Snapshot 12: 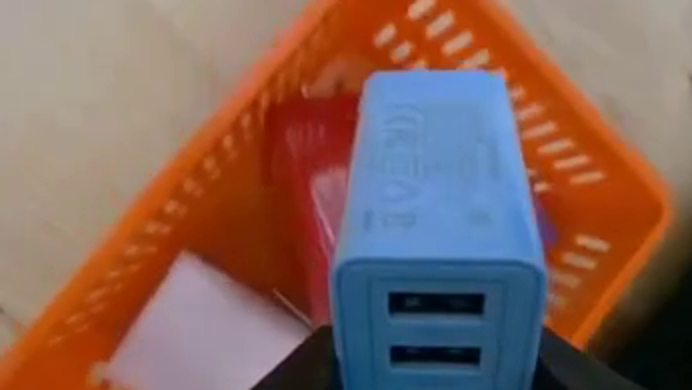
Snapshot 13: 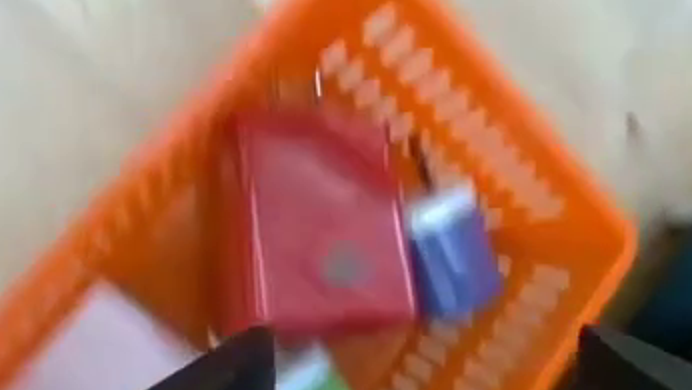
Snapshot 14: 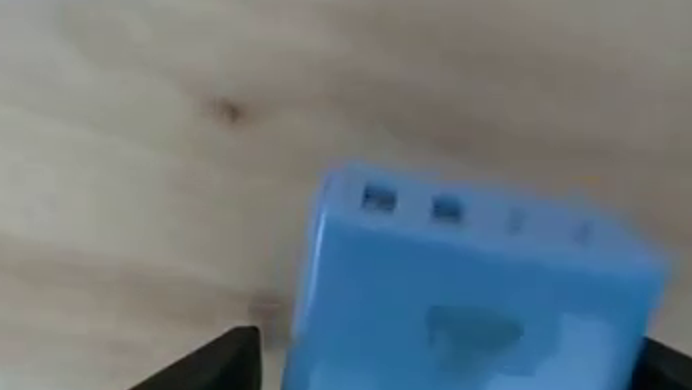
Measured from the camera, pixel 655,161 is 0.096 m away.
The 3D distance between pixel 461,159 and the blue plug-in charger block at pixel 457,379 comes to 0.034 m.
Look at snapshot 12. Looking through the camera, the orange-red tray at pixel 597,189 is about 0.192 m away.
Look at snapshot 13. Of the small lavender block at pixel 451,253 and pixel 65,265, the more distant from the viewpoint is the small lavender block at pixel 451,253.
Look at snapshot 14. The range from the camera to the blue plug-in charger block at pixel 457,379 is 0.081 m.
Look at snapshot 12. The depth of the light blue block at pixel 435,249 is 0.078 m.
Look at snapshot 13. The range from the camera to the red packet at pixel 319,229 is 0.152 m.
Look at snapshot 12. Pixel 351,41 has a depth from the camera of 0.193 m.
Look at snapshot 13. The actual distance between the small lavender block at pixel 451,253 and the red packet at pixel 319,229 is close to 0.045 m.
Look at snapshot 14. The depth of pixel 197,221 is 0.106 m.
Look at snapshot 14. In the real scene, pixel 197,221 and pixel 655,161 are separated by 0.072 m, point to point.
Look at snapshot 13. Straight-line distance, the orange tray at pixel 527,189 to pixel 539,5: 0.082 m.
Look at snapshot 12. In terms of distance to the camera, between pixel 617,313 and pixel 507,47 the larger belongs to pixel 617,313.
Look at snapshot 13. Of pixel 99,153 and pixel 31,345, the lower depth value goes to pixel 31,345.
